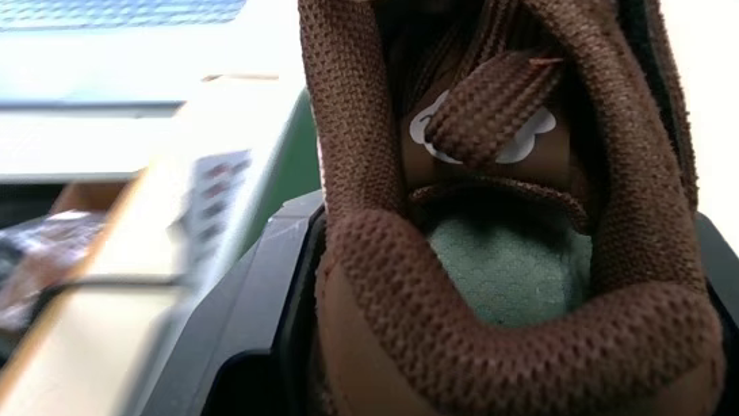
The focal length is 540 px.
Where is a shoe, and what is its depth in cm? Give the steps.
Position in the image: (513, 304)
Edges: (323, 183), (695, 173)
Span in pixels = √((695 - 323)² + (183 - 173)²) = 372 px
True span ≈ 4.7 cm
Depth = focal length × true span / span in pixels = 540 × 4.7 / 372 = 6.8 cm
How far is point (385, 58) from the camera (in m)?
0.075
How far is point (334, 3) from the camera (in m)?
0.066
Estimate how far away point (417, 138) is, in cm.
7.1
